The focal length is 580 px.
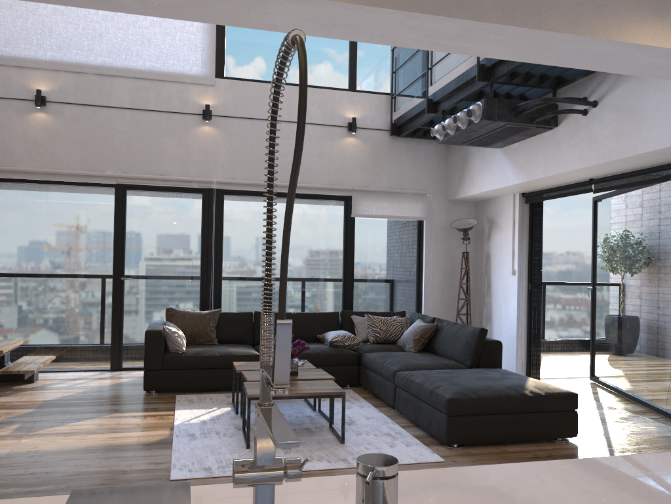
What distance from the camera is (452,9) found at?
7.85 feet

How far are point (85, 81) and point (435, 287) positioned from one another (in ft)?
15.3

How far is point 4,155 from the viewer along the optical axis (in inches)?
238

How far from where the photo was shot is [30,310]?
617 centimetres

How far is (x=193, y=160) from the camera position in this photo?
653cm

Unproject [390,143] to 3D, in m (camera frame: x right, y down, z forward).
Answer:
(0.67, -1.44, 7.12)

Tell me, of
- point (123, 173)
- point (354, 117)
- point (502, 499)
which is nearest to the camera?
point (502, 499)

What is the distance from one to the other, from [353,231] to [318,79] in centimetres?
187

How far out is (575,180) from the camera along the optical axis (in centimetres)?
550

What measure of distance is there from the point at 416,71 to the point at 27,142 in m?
4.23

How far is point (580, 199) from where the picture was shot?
137 ft

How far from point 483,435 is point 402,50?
471cm

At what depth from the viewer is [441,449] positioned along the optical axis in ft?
12.6

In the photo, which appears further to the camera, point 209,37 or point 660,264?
point 209,37

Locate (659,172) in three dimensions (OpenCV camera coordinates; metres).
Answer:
(2.58, -0.70, 4.62)

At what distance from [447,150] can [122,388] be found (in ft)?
15.3

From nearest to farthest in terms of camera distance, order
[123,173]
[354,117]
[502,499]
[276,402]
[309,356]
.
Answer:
[502,499] < [276,402] < [309,356] < [123,173] < [354,117]

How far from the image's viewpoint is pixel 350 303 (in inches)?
277

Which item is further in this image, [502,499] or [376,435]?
[376,435]

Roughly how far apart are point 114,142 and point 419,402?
4.33 meters

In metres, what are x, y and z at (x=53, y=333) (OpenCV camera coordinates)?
(-3.02, 0.77, 6.22)

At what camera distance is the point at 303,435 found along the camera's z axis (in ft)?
13.3

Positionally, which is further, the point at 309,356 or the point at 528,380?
the point at 309,356
